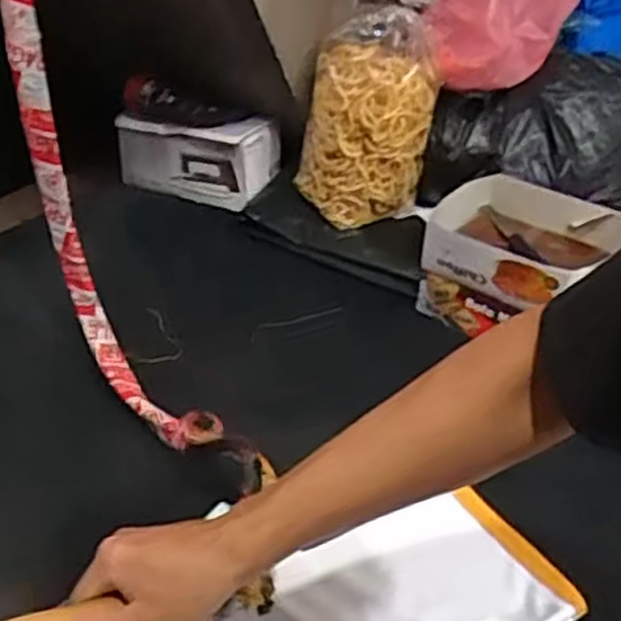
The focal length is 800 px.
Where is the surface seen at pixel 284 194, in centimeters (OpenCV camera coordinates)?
(-4.0, -17.6, 121.8)

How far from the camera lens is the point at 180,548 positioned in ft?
1.704

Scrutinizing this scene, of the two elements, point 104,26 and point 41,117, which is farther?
point 104,26

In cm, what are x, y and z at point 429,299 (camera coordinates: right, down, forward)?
(15.1, -1.4, 105.2)

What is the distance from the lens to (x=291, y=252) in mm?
1116

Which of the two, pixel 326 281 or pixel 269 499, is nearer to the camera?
pixel 269 499

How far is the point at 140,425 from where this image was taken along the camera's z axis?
0.820 m

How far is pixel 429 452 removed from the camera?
530mm

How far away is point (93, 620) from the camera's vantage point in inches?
19.84

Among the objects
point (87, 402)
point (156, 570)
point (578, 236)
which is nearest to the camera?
point (156, 570)

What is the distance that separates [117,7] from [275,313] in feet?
1.812

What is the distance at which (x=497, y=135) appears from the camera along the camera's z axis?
1.153 meters

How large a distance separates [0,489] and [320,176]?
644mm

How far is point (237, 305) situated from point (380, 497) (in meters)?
0.522

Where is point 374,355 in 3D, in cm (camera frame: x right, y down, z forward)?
(7.8, 5.6, 100.8)

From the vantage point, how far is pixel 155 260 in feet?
3.351

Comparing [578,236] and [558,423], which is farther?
[578,236]

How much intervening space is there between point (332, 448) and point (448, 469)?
0.077 m

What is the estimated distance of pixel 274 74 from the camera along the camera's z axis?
116.0 cm

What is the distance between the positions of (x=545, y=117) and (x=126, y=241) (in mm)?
608

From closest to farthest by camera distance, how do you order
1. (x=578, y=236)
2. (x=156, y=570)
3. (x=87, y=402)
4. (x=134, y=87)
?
(x=156, y=570)
(x=87, y=402)
(x=578, y=236)
(x=134, y=87)

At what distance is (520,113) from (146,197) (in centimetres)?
56.0

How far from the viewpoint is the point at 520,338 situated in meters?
0.525
